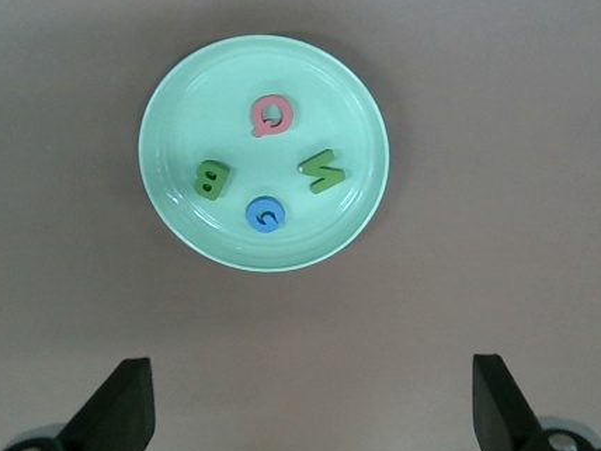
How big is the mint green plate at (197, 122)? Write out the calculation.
Physical span ≈ 19.6 cm
Opposite edges: (139, 153), (388, 153)
Apparent span = 388 - 139 = 249 px
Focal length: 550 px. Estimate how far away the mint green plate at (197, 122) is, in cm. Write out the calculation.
Depth = focal length * physical span / apparent span = 550 * 19.6 / 249 = 43.3 cm
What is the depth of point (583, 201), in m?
0.481
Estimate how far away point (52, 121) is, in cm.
44.3
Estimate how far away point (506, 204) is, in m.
0.479
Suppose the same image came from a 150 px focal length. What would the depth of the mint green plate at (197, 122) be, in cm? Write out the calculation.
Depth = focal length * physical span / apparent span = 150 * 19.6 / 249 = 11.8 cm
